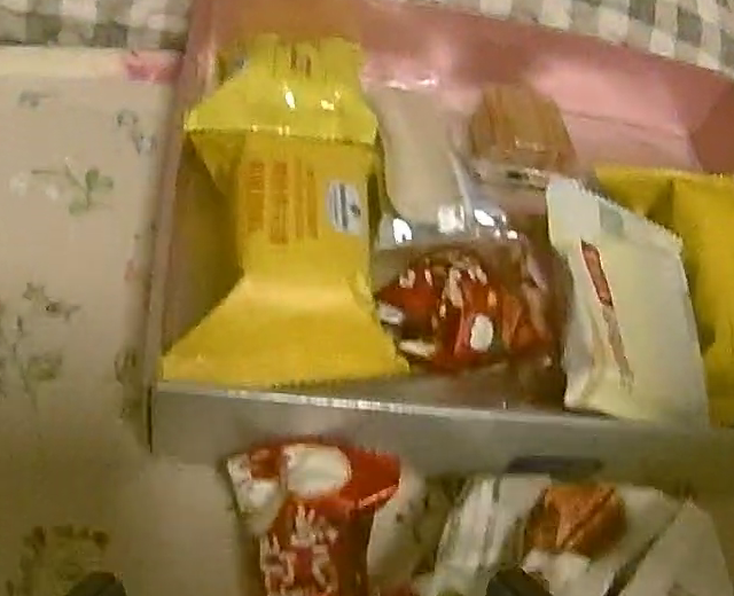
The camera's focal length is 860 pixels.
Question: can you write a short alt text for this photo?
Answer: an open box holding several wrapped snacks, with more packets lying in front of it on a floral surface.

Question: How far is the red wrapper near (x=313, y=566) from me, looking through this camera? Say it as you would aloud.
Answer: twenty-two centimetres

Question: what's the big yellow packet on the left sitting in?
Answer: it's sitting in the open box.

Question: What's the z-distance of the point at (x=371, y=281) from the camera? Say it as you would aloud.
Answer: twenty-eight centimetres

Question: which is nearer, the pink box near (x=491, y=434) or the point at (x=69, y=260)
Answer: the pink box near (x=491, y=434)

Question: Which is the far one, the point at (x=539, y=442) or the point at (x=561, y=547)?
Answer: the point at (x=539, y=442)

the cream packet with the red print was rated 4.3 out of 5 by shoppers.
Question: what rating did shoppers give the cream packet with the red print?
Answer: shoppers rated it 4.3 out of 5.

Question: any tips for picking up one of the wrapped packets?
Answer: grip it gently so the contents don't get crushed

